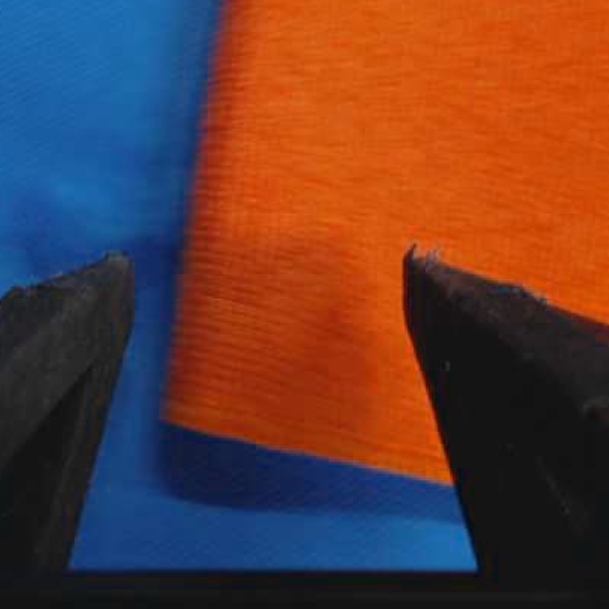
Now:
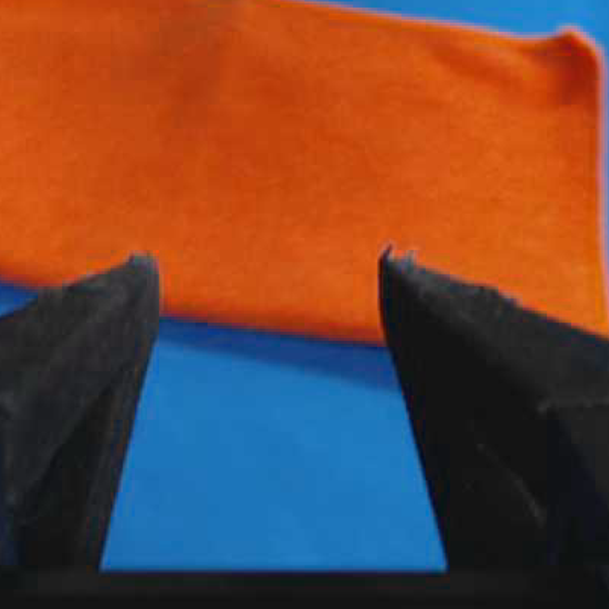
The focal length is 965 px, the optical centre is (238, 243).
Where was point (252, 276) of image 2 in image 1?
out of view
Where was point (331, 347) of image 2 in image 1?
out of view
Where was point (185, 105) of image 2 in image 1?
out of view
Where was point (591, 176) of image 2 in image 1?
out of view
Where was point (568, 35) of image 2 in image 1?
out of view
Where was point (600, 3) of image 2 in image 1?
out of view
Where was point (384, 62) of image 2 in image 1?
out of view
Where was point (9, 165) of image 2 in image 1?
out of view
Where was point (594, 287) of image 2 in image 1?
out of view
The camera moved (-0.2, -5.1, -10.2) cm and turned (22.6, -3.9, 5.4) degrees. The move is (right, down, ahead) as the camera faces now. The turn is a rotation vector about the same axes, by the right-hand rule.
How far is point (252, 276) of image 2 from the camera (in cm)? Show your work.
Same point in image 1: out of view, so can't triangulate
Depth by eye ~ 32.8 cm
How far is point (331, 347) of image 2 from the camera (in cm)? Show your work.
Same point in image 1: out of view, so can't triangulate
Depth by eye ~ 33.2 cm
